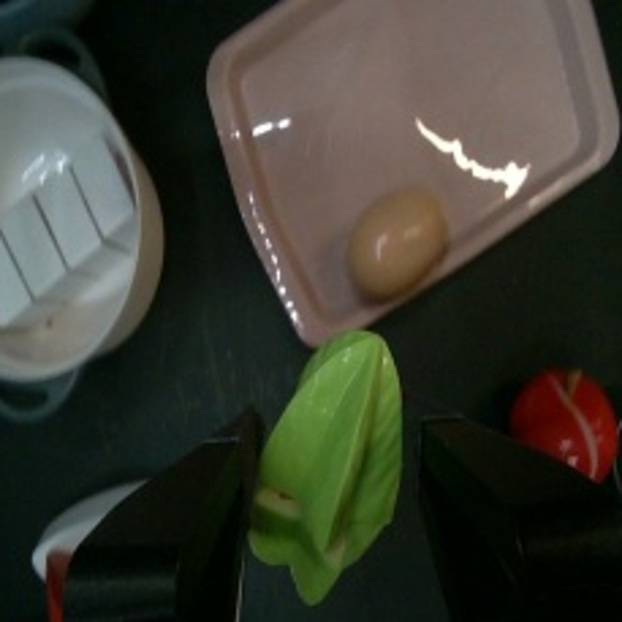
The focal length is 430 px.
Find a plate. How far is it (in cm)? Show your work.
Pixel: (511, 110)
Opposite edges: (238, 200), (602, 50)
Apparent size = sqrt((602 - 238)^2 + (200 - 50)^2) = 394 px
Real size ≈ 25.0 cm
Distance = focal length * real size / apparent size = 430 * 25.0 / 394 = 27.3 cm
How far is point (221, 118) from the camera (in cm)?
27.9
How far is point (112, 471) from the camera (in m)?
0.290
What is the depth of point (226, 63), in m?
0.280
